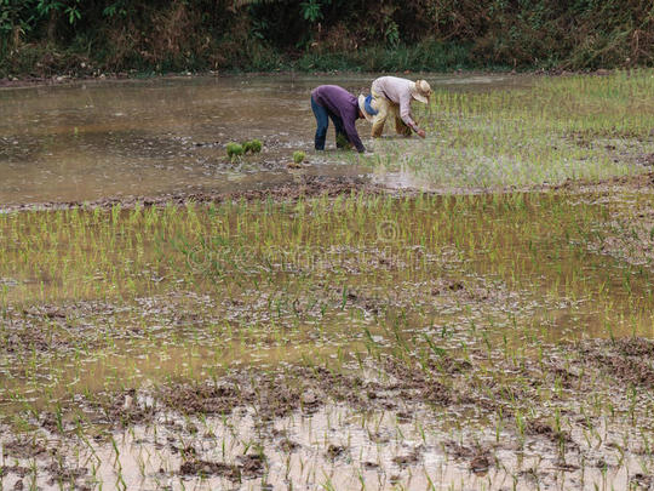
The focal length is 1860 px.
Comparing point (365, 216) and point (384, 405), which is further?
point (365, 216)

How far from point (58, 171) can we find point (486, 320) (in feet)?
28.7

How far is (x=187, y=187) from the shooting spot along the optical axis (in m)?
15.8

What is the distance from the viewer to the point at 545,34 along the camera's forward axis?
3396cm

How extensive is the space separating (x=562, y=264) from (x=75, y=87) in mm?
20698

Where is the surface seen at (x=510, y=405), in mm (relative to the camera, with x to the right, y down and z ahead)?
(739, 644, 7476)

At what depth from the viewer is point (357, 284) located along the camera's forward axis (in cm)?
1059

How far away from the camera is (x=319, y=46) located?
35.8 m

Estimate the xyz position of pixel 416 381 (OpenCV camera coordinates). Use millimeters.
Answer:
(382, 582, 7972)

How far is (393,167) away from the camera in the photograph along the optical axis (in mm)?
17046

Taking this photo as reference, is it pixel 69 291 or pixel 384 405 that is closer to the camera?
pixel 384 405

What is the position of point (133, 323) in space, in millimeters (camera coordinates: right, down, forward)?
(-987, 396, 9486)

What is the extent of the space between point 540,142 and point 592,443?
12.1 meters

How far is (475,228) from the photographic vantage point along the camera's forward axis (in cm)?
1277

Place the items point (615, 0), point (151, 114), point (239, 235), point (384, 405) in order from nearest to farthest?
point (384, 405)
point (239, 235)
point (151, 114)
point (615, 0)

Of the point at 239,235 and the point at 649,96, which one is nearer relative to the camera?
the point at 239,235

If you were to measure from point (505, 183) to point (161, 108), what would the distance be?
1080 centimetres

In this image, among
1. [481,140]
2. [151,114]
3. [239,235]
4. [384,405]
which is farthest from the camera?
[151,114]

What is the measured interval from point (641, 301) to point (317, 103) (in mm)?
9196

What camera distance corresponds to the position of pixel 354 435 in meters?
7.06

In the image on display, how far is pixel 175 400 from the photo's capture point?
25.2 feet

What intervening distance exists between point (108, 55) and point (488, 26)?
7.31 m

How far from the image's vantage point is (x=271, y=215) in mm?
13657
